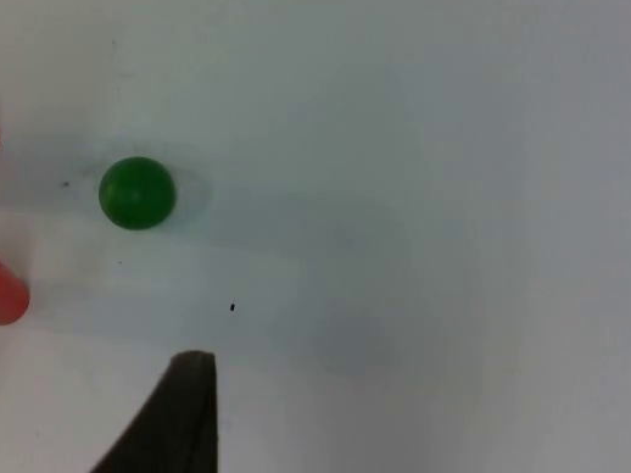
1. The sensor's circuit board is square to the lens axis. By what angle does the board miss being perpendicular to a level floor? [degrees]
69 degrees.
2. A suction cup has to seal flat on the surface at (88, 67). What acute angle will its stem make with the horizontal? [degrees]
90 degrees.
